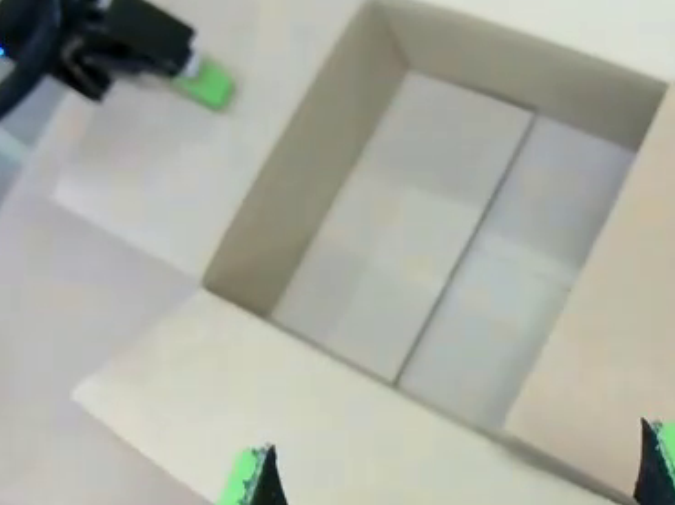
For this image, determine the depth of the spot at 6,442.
Around 24.0 in
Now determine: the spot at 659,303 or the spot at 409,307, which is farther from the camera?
The spot at 409,307
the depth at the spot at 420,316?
Around 19.7 in
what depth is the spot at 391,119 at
Around 22.2 in
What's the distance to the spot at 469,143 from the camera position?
Around 20.9 in
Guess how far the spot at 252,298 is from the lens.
Around 20.4 in
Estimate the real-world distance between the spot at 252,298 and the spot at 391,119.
Around 7.6 in
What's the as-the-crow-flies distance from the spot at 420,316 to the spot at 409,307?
Around 0.5 in
